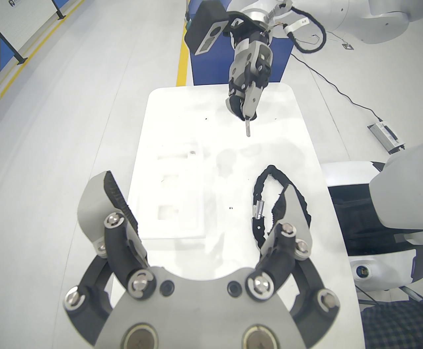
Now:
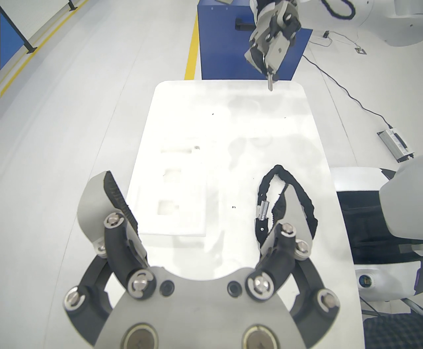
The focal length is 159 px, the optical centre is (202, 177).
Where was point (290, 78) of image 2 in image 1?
[279, 80]
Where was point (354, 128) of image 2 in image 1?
[345, 123]
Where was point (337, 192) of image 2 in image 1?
[329, 187]
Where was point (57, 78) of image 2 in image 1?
[49, 88]
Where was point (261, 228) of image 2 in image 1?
[258, 227]
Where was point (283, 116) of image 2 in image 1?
[274, 117]
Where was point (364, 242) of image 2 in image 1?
[360, 234]
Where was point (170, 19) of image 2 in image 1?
[159, 23]
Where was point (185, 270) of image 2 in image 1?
[187, 271]
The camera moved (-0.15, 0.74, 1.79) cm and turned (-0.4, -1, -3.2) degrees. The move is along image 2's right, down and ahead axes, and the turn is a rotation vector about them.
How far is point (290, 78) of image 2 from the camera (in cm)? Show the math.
Match in image 1: (279, 80)
Lens distortion: small
Without the rotation = (279, 80) rotated by (0.4, 1, 3.2) degrees = (288, 82)
Disparity in y = 82 - 78 = 4 px, too small to triangulate
Estimated depth ≈ 66.6 cm
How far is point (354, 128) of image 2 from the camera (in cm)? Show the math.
Match in image 1: (345, 123)
Lens distortion: too large to triangulate
Estimated depth ≈ 123.8 cm
